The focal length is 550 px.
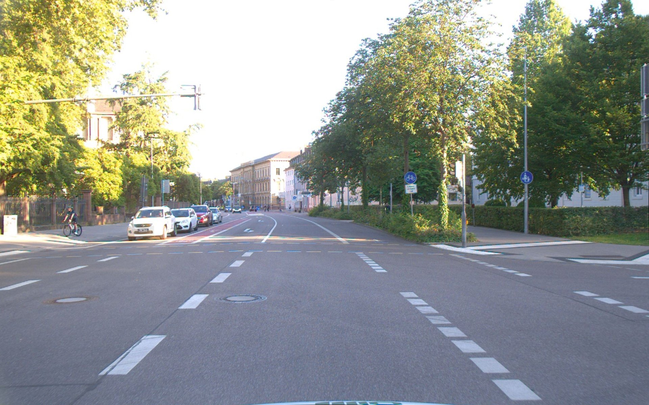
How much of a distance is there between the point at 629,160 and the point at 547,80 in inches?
217

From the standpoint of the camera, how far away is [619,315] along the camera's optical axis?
764 centimetres

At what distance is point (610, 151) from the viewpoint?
24.6 m

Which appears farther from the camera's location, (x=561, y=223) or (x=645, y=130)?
(x=561, y=223)

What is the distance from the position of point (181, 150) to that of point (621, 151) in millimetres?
54215

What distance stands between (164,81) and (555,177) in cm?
5576

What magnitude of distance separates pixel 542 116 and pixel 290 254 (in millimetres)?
16574

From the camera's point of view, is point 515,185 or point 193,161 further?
point 193,161

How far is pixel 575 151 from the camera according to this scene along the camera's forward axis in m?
26.7

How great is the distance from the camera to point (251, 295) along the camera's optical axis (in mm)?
9114

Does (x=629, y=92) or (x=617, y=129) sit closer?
(x=629, y=92)

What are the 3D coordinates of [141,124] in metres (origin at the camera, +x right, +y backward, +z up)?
(-24.40, -70.60, 9.29)

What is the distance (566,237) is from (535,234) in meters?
2.50

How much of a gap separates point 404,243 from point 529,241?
4.91 meters

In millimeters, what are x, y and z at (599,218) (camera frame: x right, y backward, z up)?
(11680, -23640, -785)

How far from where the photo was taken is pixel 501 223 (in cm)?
3105

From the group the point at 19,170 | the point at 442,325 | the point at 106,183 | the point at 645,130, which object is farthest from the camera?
the point at 106,183

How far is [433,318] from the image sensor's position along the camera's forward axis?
7.39 m

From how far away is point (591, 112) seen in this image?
27.1m

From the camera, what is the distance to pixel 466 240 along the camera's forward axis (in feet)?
67.5

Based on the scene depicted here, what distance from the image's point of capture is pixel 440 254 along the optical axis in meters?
17.5

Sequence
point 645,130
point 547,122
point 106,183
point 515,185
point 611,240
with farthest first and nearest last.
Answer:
point 106,183 > point 515,185 > point 547,122 > point 611,240 > point 645,130

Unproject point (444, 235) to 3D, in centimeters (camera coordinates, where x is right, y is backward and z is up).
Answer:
(474, -2259, -141)
